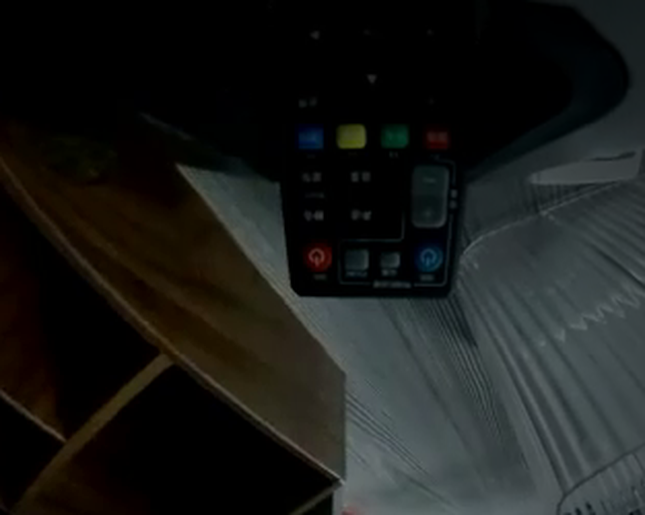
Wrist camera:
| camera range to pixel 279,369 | 12.9 centimetres |
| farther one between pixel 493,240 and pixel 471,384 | pixel 471,384 |
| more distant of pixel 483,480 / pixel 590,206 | pixel 483,480 |
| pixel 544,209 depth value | 13.0 centimetres |
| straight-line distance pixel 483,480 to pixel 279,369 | 30.5 centimetres |
